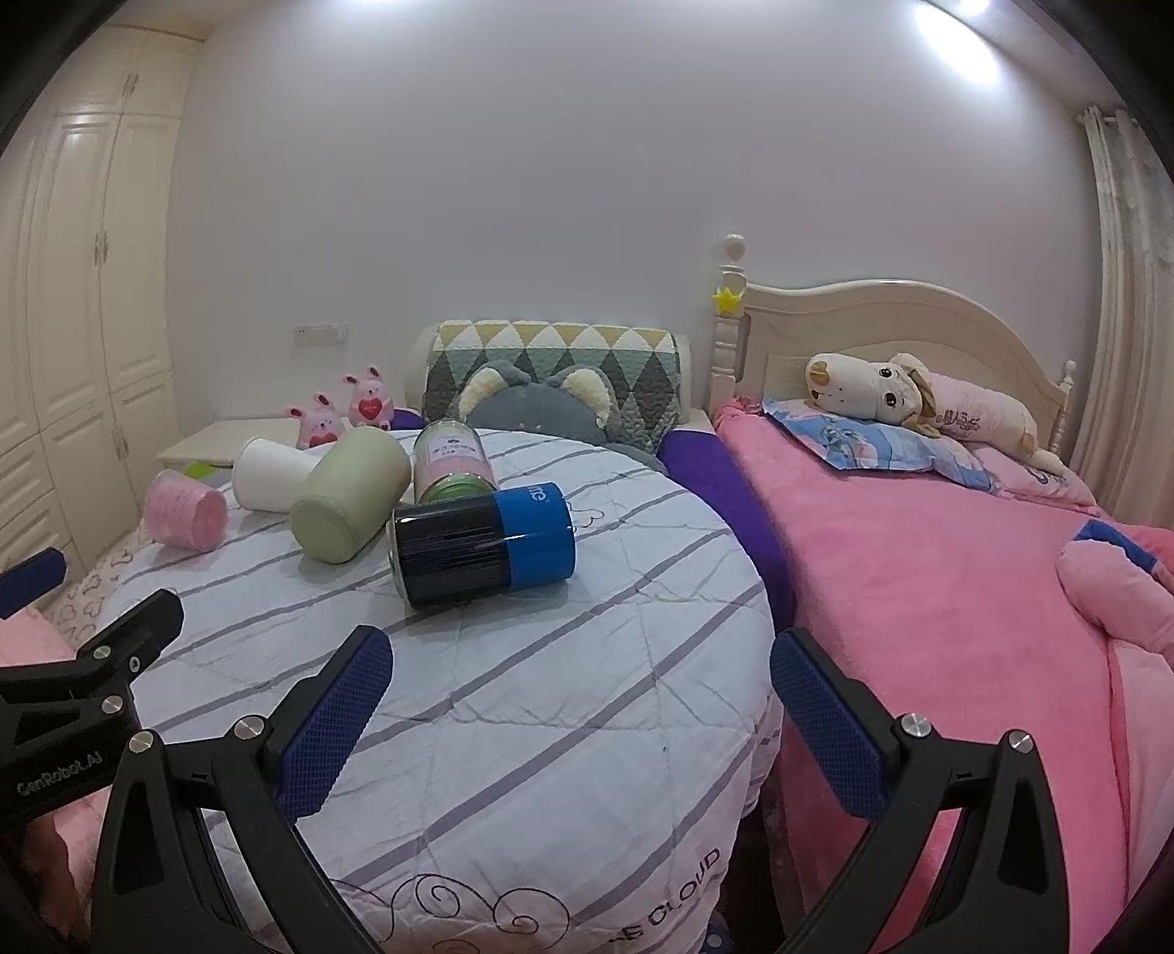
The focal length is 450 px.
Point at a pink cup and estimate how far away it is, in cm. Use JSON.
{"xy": [197, 514], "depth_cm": 27.6}
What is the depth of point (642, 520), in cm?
37.8
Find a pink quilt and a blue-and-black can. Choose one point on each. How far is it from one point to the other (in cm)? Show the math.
Pink quilt: at (927, 584), depth ≈ 52.0 cm
Blue-and-black can: at (499, 541), depth ≈ 26.0 cm
Offset across the image ≈ 57.2 cm
Depth offset = 52.0 - 26.0 = 26.0 cm
Distance = sqrt(offset across the image^2 + depth offset^2) = sqrt(57.2^2 + 26.0^2) = 62.8 cm
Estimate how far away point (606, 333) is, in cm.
114.9
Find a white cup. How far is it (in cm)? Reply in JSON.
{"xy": [271, 472], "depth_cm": 33.0}
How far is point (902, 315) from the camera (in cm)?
104.5
